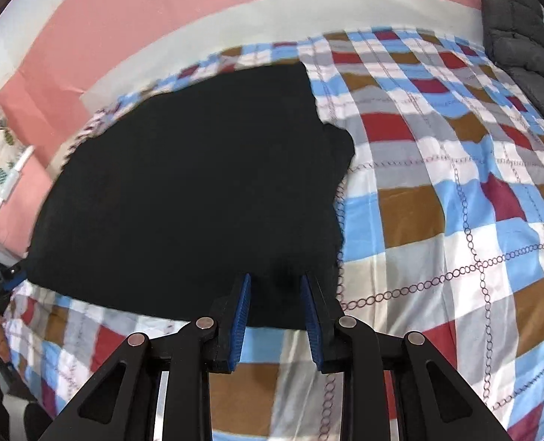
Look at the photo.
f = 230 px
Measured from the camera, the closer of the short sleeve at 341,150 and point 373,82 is the short sleeve at 341,150.
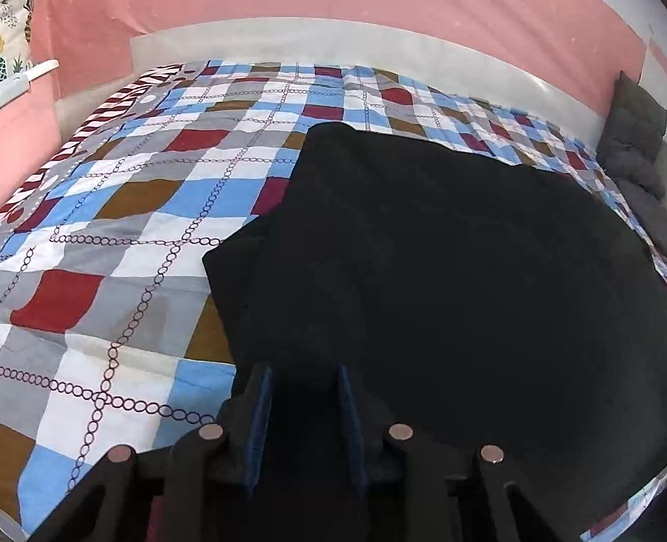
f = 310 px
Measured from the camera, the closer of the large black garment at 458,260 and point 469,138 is the large black garment at 458,260.
